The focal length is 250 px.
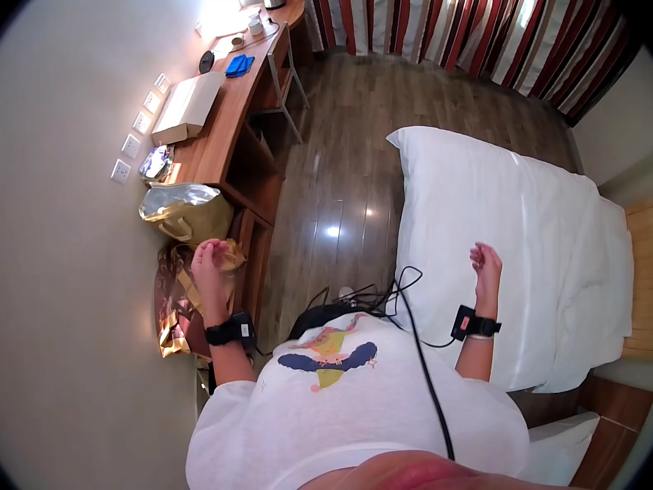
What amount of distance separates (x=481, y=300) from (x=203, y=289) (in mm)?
529

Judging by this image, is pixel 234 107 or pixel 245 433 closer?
pixel 245 433

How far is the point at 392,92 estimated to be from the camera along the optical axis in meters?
1.583

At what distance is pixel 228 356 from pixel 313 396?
9.03 inches

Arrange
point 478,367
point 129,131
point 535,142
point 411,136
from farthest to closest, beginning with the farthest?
point 535,142 > point 411,136 > point 129,131 > point 478,367

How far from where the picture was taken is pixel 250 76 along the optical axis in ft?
2.976

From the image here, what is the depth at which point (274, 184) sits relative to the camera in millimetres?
1481

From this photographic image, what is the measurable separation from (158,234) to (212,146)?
0.513 m

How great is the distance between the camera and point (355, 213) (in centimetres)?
150.6

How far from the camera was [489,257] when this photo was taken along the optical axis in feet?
1.489

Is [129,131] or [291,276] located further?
[291,276]

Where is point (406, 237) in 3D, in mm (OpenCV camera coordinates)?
(338, -35, 1031)

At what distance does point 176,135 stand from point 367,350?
3.380 ft

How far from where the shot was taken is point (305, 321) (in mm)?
539

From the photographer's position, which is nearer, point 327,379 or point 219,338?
point 327,379

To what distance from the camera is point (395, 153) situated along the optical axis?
1.521 meters

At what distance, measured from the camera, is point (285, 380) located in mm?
257

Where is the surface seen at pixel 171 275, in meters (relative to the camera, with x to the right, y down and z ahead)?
(-0.744, 0.143, 1.030)

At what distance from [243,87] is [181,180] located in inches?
19.29

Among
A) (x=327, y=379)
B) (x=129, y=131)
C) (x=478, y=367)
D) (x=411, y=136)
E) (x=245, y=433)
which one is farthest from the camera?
(x=411, y=136)

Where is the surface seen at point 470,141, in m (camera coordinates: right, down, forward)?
(0.739, -0.534, 1.048)

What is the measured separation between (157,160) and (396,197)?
4.363ft

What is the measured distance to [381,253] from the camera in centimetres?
145.3
